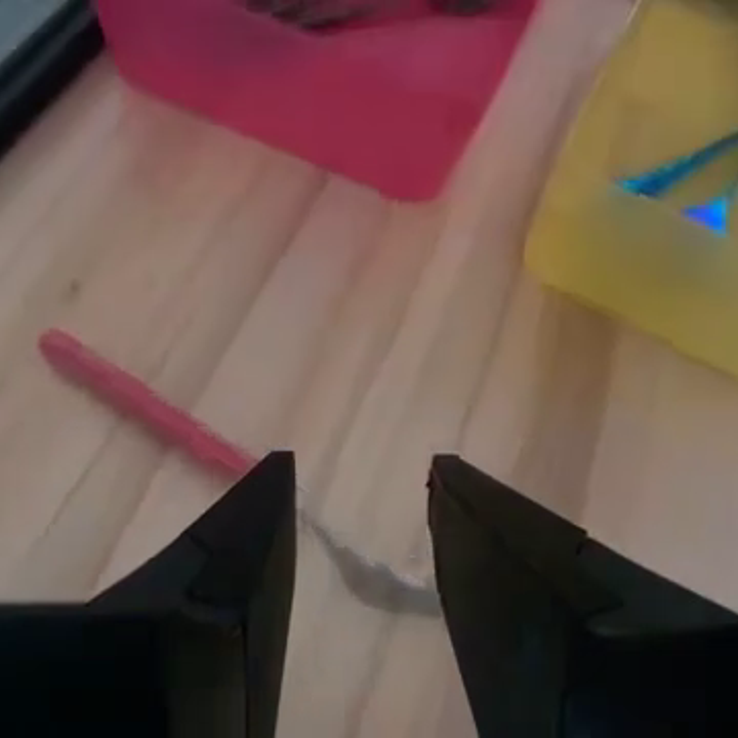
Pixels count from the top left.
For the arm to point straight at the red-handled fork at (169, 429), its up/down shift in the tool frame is 1.6in down.
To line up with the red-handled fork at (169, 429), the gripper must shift left.
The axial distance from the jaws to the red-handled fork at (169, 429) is 4.5in.
